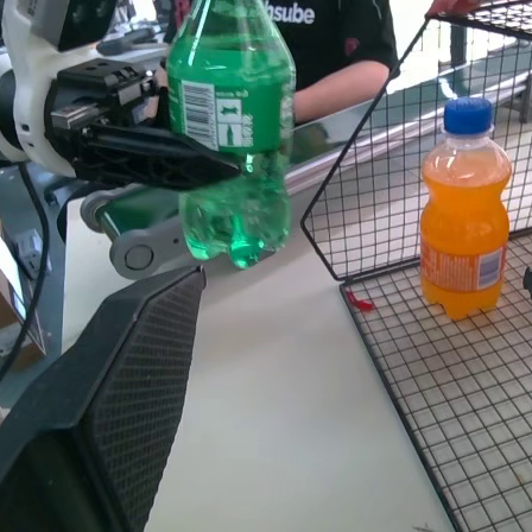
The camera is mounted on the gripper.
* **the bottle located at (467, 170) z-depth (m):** 0.296
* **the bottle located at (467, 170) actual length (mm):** 158
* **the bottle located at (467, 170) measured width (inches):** 2.1
